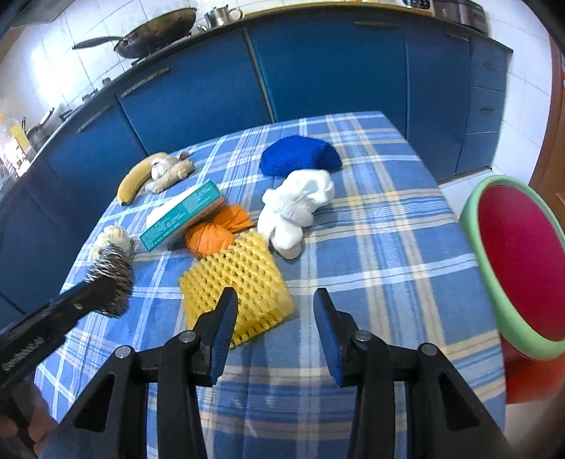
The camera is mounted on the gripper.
Operator: What depth would a depth sensor at the camera report for point (418, 163)?
(a) 55 millimeters
(b) 230 millimeters
(c) 113 millimeters
Robot: b
Operator: Tell me the distance between the camera and point (102, 174).
(a) 846 millimeters
(b) 542 millimeters
Robot: b
Operator: Point (265, 301) is how far from the camera?
(a) 286 millimeters
(b) 587 millimeters
(c) 139 millimeters
Robot: c
Operator: Could you check which is nearer to the camera, point (145, 311) or point (432, 339)?
(a) point (432, 339)
(b) point (145, 311)
Robot: a
Operator: I want to know how far point (279, 208) is from the camera.
(a) 178 millimeters
(b) 109 millimeters
Robot: a
Operator: Find the distance between point (298, 425) and the camera.
(a) 97 millimeters
(b) 67 millimeters
(c) 46 millimeters
Robot: a
Operator: Kindly provide the distance between point (279, 208) and point (145, 311).
(a) 88 millimeters
(b) 161 millimeters
(c) 49 millimeters
Robot: b
